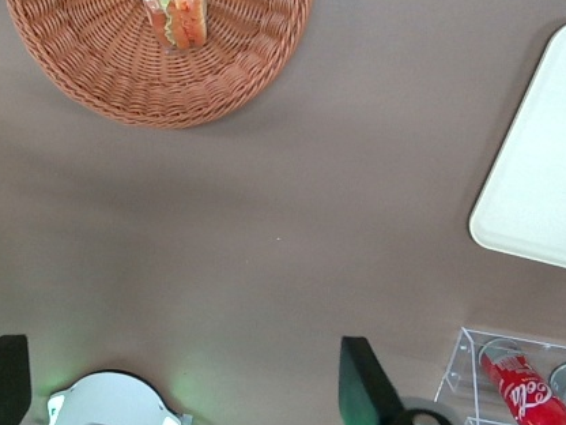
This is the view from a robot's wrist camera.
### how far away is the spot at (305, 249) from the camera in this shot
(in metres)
0.650 m

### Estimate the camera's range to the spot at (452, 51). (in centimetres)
55.8 cm

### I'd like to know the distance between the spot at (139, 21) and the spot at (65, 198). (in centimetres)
23.3 cm

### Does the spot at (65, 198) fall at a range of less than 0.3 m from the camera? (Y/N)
N

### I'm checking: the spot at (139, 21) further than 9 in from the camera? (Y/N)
Y

